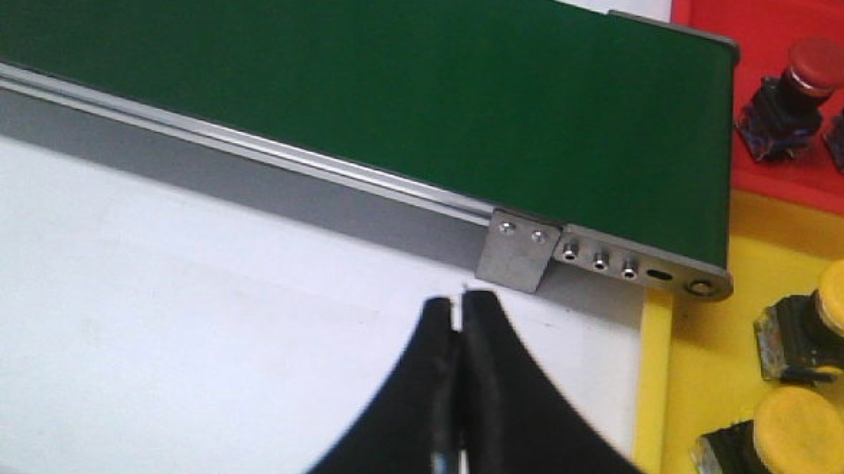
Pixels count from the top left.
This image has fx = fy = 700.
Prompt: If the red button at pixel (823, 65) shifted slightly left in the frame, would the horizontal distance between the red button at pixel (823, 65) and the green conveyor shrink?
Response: yes

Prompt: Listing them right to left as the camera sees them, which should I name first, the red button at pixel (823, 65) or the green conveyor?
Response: the red button

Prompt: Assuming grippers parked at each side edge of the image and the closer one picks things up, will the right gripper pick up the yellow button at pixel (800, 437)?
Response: yes

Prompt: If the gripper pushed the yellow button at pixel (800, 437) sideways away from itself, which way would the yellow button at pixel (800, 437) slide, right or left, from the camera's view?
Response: right

